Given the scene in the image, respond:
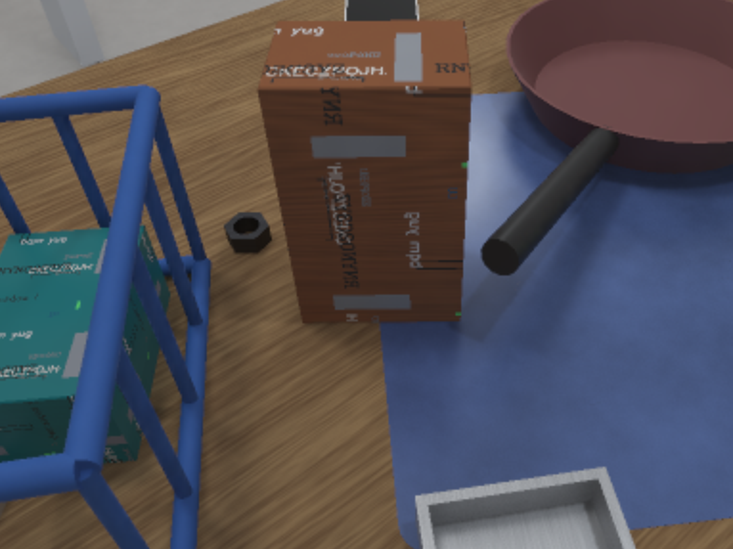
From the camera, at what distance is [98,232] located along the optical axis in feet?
1.340

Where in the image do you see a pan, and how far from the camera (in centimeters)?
(647, 88), 57.4 centimeters

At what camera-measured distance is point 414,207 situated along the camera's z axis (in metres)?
0.359

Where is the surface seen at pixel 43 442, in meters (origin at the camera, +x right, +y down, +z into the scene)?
(-0.153, 0.080, 0.359)

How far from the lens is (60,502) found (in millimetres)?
365

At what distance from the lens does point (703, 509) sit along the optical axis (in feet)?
1.100

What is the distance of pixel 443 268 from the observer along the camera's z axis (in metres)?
0.391

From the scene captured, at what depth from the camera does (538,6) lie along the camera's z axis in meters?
0.599

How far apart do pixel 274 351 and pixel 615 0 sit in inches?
17.68

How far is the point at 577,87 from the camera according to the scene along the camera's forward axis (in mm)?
582

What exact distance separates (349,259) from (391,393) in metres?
0.076

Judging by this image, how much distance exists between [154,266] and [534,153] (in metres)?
0.284

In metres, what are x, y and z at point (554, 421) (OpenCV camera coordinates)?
(0.099, 0.077, 0.374)

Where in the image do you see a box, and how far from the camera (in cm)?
(372, 165), 34.1 cm

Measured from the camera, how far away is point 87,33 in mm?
2300
